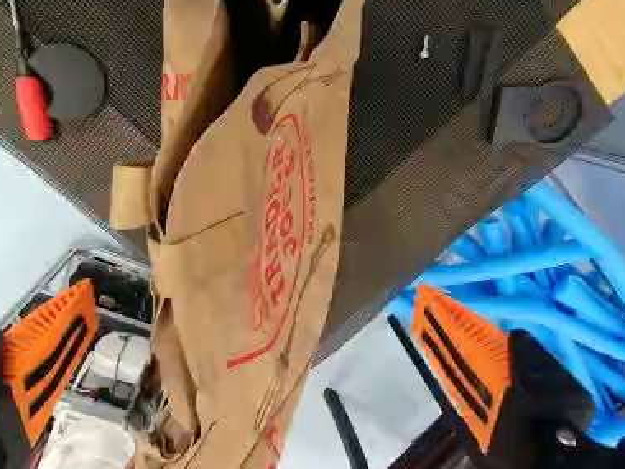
Which of these is closer to the viewer: point x=443, y=140 or point x=397, y=464?
Point x=443, y=140.

Which has the larger depth value, point x=532, y=267 or point x=553, y=107?
Point x=532, y=267.

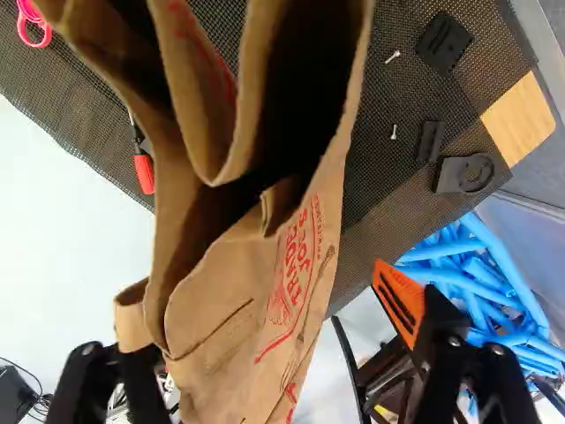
Which of these is closer to the viewer: point x=358, y=259 or point x=513, y=240?
Point x=358, y=259.

Which has the larger depth value, point x=118, y=120 or point x=299, y=263?
Point x=118, y=120.

